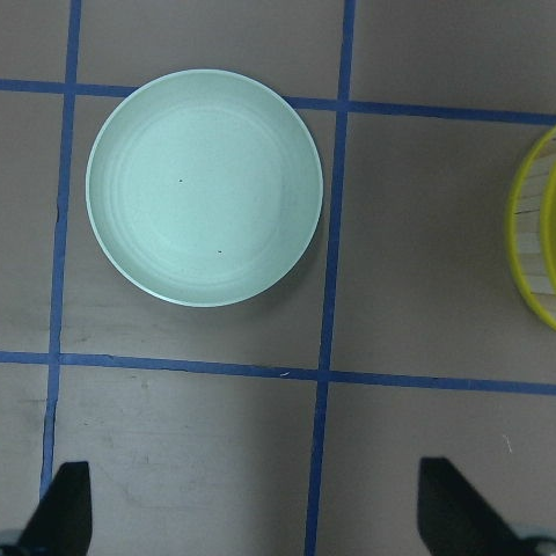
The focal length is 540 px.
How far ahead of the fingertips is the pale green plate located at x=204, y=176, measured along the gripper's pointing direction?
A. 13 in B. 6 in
A
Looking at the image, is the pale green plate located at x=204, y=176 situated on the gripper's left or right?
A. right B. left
B
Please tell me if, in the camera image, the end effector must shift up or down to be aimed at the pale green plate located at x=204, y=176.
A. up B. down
A
